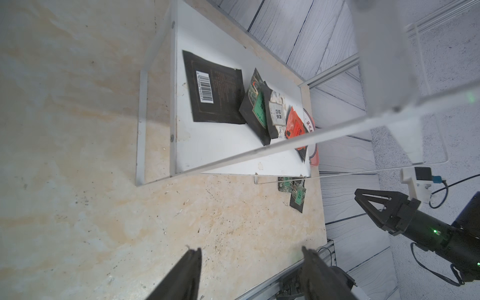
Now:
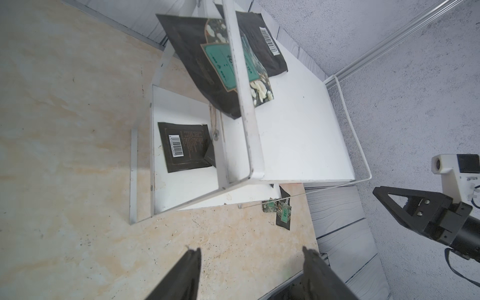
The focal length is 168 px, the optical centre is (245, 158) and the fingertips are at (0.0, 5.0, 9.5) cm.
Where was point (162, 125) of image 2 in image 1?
[188, 55]
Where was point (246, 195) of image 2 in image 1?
[276, 166]
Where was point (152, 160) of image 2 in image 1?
[174, 101]
